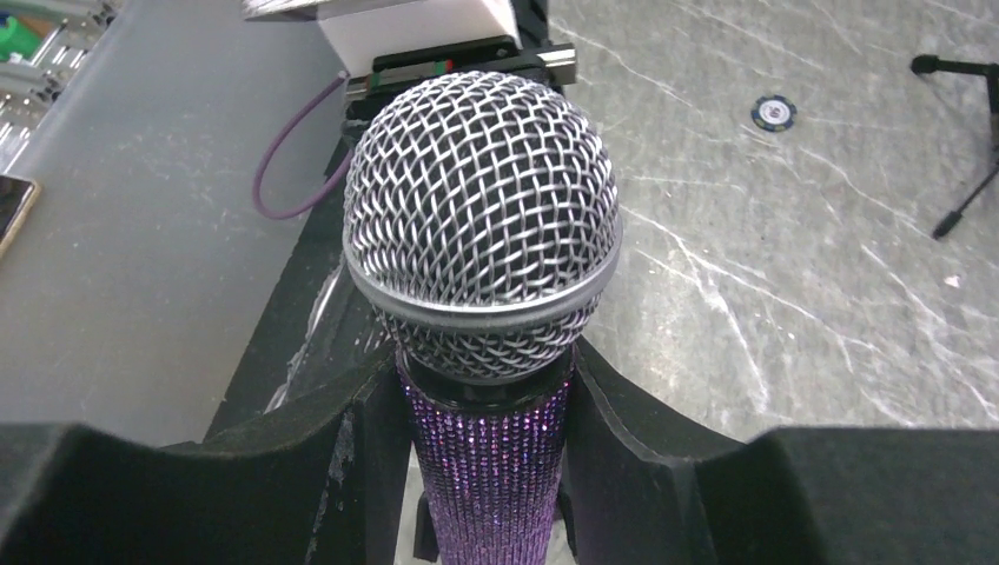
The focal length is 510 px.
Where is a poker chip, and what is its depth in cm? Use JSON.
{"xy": [775, 112], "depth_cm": 47.4}
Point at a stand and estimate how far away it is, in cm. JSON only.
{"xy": [927, 64], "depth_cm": 45.7}
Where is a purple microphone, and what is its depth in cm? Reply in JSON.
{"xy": [483, 223], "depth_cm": 7.8}
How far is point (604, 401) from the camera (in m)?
0.091
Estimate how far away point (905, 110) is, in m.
0.460
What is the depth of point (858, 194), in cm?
43.9
